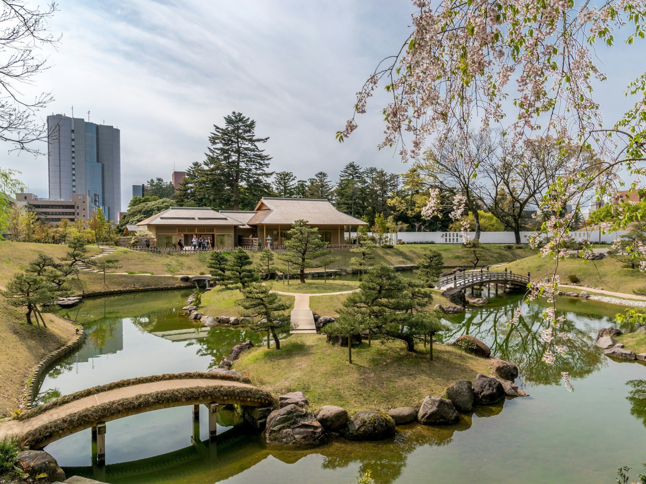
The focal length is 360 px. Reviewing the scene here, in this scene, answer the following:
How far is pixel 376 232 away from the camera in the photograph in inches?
1383

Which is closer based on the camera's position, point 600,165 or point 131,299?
point 600,165

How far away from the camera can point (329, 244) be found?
3225 centimetres

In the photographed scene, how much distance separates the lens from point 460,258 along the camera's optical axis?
3261 centimetres

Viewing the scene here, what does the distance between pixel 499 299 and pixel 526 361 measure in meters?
9.94

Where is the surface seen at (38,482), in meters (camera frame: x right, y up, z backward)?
(-3.59, -3.05, -4.70)

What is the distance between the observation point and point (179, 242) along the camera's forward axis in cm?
2837

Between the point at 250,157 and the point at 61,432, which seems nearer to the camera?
the point at 61,432

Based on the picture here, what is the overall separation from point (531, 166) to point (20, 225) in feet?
133

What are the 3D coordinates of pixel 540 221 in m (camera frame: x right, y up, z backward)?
(20.67, 1.94, -34.13)

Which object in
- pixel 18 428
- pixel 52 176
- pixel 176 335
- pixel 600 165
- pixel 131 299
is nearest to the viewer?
pixel 600 165

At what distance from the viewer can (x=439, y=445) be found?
6.45 meters

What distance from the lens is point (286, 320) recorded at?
34.3 ft

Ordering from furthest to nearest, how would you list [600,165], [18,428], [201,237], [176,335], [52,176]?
[52,176], [201,237], [176,335], [18,428], [600,165]

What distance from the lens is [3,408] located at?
725 cm

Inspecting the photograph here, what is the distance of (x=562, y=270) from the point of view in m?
22.5

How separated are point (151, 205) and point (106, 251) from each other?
1660 centimetres

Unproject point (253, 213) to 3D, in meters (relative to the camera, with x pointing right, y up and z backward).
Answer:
(-6.27, 2.55, -33.35)

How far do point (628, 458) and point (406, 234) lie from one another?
33.9m

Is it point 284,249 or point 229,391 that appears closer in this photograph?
point 229,391

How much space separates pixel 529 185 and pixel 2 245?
118ft

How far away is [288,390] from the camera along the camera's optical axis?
8.10 m

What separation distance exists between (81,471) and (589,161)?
35.6ft
